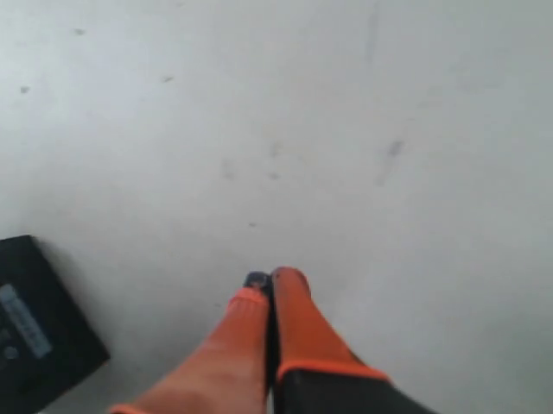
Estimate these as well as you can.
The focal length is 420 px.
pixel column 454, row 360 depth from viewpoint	21.1 cm.
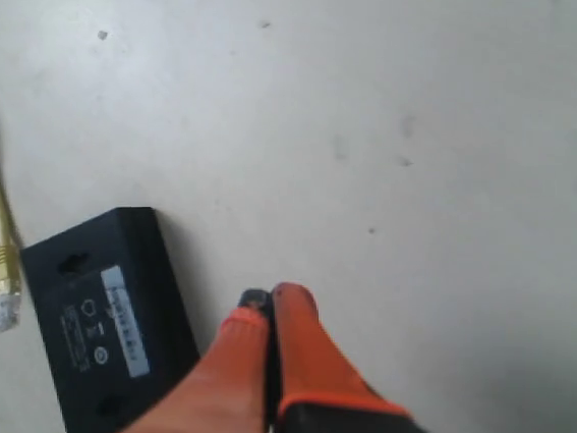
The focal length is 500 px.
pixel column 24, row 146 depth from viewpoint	23.7 cm.
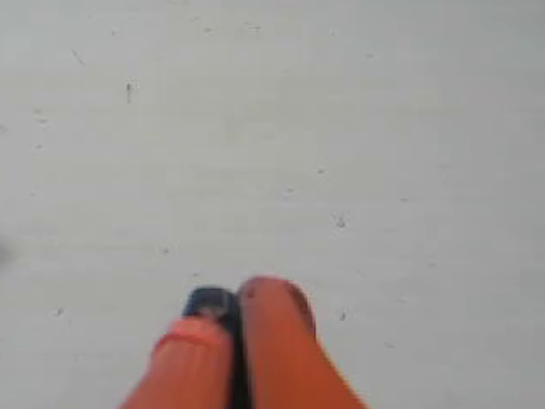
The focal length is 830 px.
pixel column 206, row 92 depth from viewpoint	52.4 cm.
